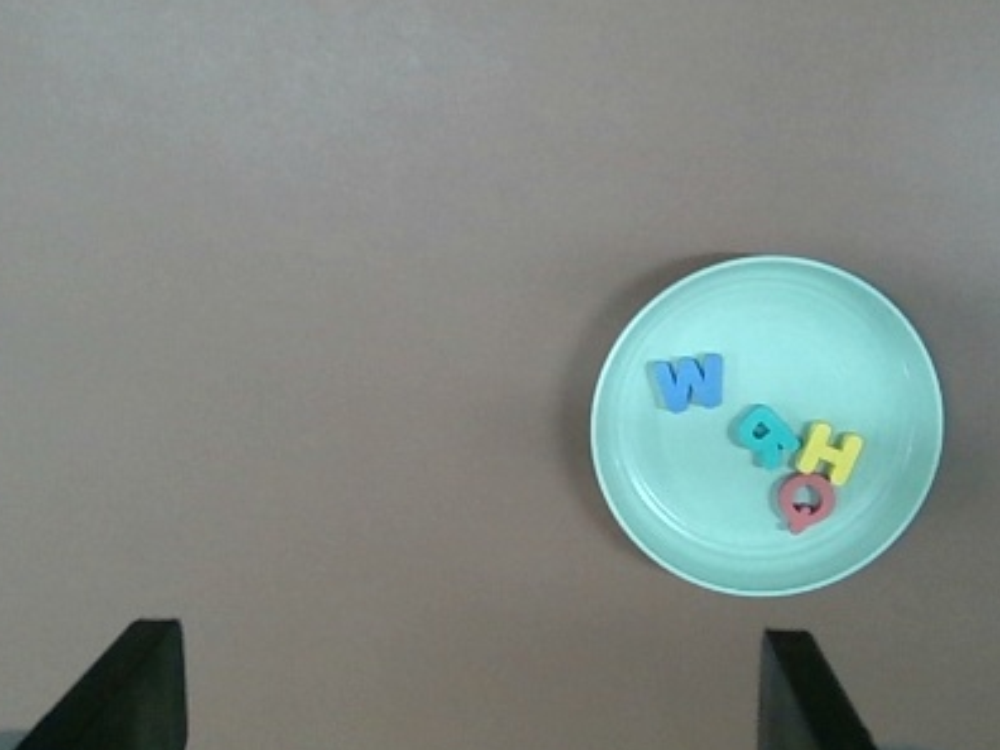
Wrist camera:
Estimate the straight-line distance from the gripper tips to the mint green plate located at (811, 342).
A. 0.443 m B. 0.263 m
=> A.
